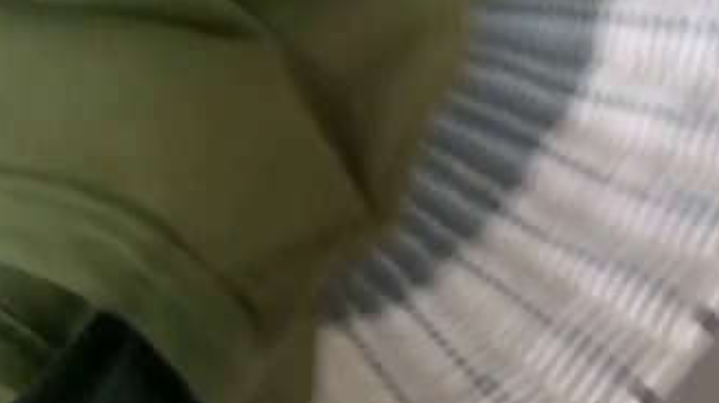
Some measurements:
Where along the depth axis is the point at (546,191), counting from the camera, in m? 0.350 m
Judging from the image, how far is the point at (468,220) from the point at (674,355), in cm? 14.7 cm
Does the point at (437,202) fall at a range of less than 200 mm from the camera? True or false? false
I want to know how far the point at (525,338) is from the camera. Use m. 0.308 m
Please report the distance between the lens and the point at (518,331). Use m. 0.314 m
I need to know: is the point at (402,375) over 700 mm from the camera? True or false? false
